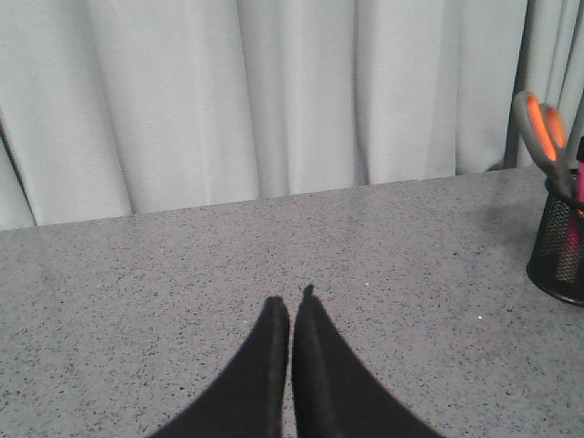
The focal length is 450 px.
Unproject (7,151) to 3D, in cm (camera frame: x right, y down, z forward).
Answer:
(-31.0, -5.4, 49.5)

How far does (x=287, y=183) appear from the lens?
596 mm

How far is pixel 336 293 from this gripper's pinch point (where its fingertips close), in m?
0.307

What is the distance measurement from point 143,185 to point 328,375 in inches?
20.74

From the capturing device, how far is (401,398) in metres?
0.318

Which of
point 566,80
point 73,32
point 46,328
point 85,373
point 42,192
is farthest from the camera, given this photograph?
point 566,80

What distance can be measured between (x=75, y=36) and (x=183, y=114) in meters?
0.130

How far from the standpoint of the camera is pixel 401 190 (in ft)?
1.966

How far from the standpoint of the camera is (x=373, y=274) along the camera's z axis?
43.9 centimetres

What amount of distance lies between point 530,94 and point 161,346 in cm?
37.9

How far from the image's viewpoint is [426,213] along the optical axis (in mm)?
545

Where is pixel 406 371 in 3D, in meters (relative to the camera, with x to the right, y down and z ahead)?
(0.085, 0.127, 0.337)

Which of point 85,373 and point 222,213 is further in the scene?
point 222,213

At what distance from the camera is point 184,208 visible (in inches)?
22.01

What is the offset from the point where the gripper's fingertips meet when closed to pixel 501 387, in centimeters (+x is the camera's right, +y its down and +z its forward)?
(14.9, 10.0, 20.8)

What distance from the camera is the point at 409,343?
0.362m

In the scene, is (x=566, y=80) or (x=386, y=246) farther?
(x=566, y=80)

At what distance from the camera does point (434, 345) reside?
359mm

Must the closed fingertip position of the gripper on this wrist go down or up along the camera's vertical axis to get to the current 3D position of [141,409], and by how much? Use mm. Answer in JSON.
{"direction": "down", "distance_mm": 111}

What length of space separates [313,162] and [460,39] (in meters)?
0.247

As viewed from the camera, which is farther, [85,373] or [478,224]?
[478,224]

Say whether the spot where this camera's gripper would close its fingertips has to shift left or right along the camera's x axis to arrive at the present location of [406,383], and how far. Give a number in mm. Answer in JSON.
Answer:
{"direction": "right", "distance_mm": 83}

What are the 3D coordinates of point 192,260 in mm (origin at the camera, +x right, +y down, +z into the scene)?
(-103, 61, 463)

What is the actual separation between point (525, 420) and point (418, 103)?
0.381 meters

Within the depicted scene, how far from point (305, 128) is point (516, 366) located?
337mm

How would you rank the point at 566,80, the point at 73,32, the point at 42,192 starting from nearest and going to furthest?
1. the point at 73,32
2. the point at 42,192
3. the point at 566,80

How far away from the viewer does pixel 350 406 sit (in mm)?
68
